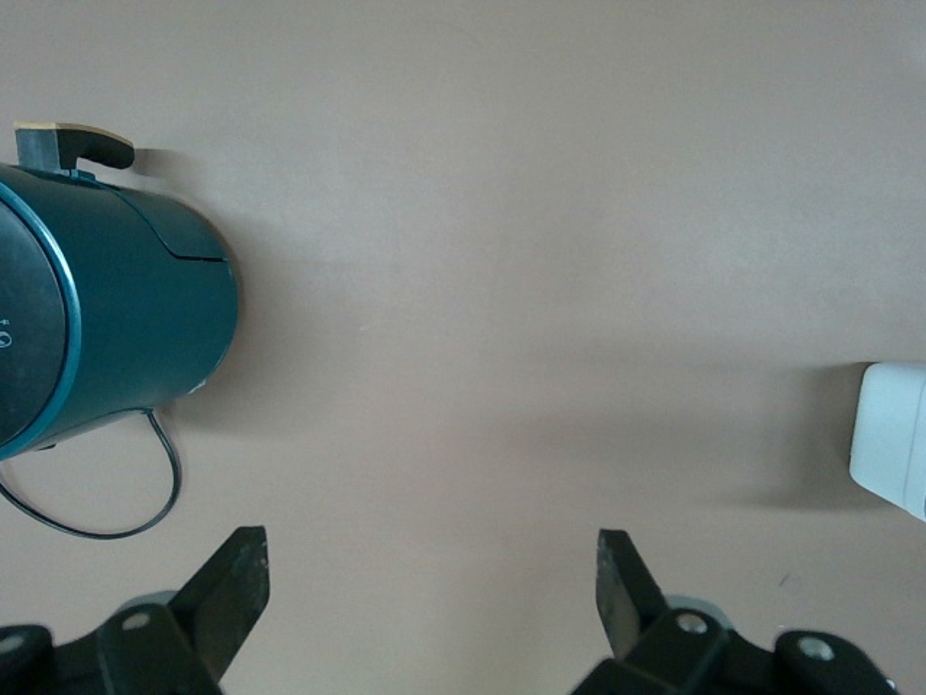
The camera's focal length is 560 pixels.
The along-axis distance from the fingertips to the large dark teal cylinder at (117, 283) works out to 261 mm.
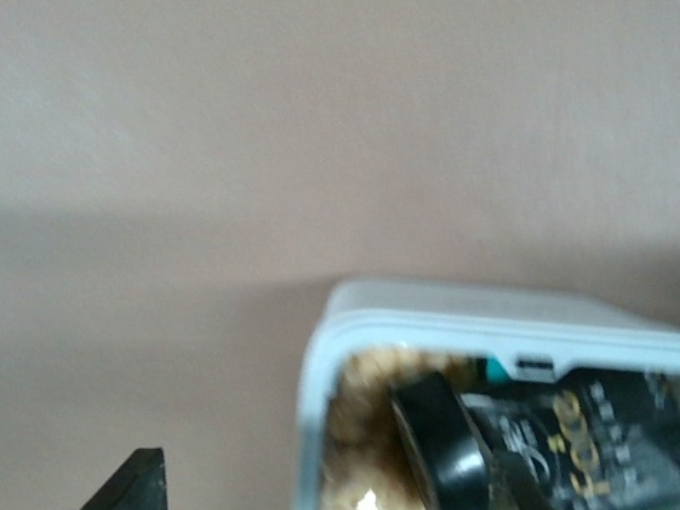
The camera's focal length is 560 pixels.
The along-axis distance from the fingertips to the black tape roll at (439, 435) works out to 26 mm.
